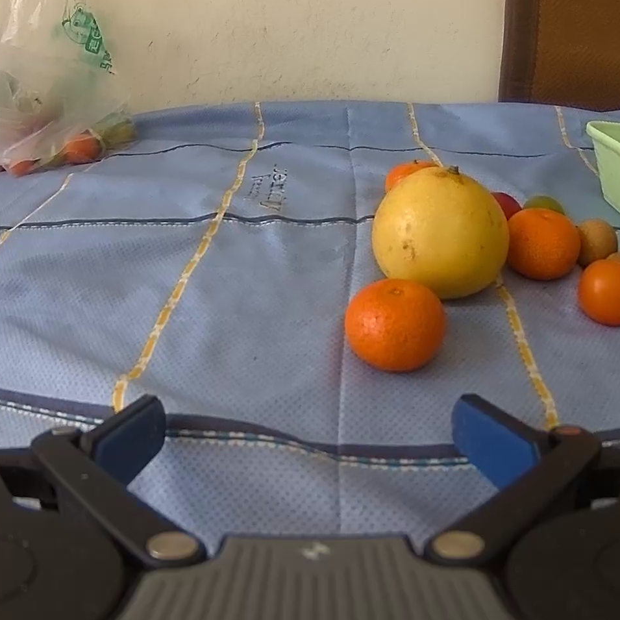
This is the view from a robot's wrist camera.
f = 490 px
Judging by the image, how wide do you think the orange at pixel (395, 324) is in inches?
1.5
Could you estimate how far the orange at pixel (395, 324) is from the camera in inches?
6.7
The big yellow grapefruit — depth in inches?
7.6
